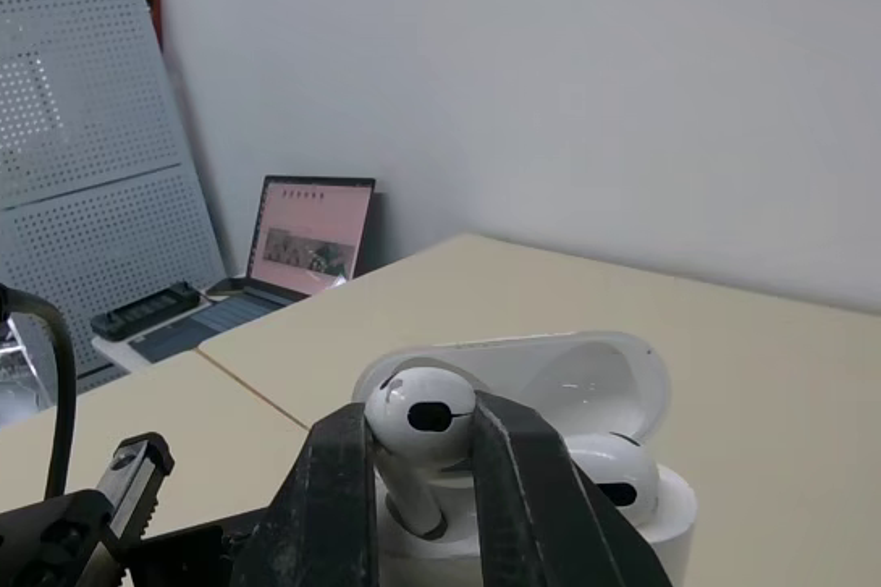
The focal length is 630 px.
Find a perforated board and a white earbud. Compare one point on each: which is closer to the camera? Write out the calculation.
Perforated board: pixel (26, 146), depth ≈ 115.5 cm
White earbud: pixel (421, 411), depth ≈ 9.2 cm
Comparison: 9.2 < 115.5
Closer: white earbud
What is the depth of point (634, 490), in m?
0.099
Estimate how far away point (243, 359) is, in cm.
62.7
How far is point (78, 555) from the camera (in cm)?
12.0
